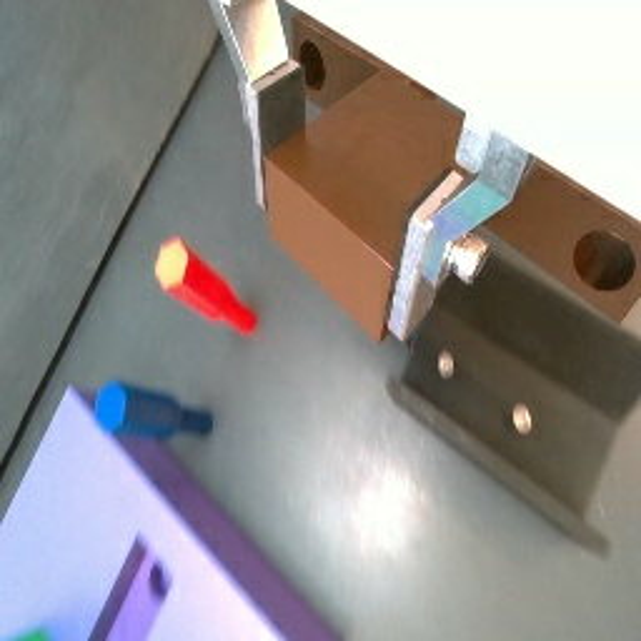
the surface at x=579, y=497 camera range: 0.227 meters
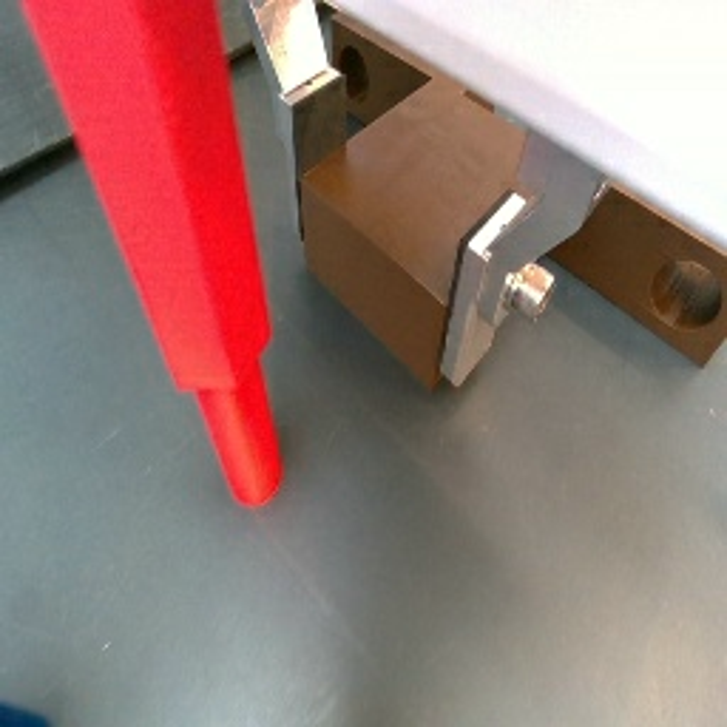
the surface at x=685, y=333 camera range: 0.151 meters
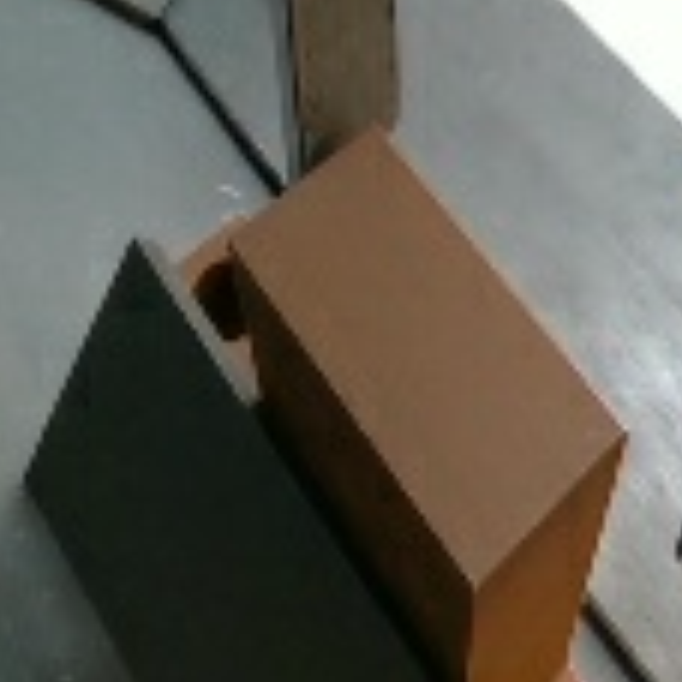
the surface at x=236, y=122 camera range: 0.502 meters
